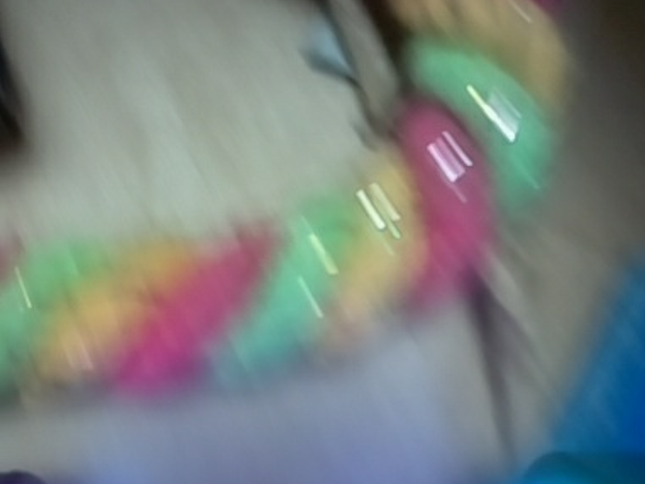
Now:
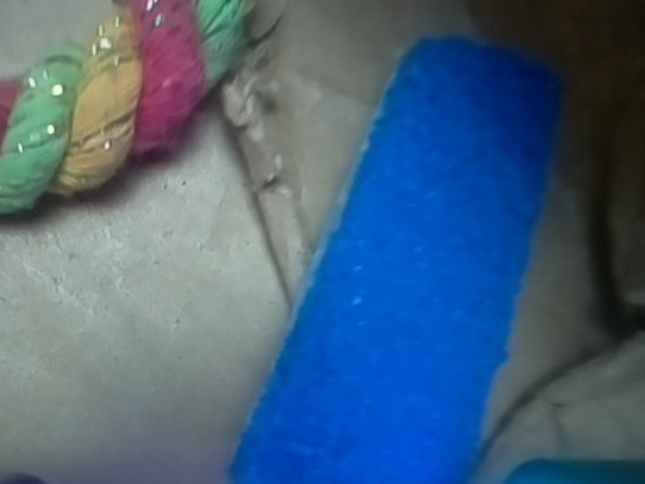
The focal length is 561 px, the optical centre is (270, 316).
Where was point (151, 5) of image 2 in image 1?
moved
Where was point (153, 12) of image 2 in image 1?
moved
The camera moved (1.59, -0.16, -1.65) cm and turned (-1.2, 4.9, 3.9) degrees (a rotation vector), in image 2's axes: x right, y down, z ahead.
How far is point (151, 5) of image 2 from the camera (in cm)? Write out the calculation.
Same point in image 1: it moved, so can't triangulate
Depth ≈ 8.0 cm
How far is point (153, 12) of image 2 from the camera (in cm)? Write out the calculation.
Same point in image 1: it moved, so can't triangulate
Depth ≈ 8.0 cm
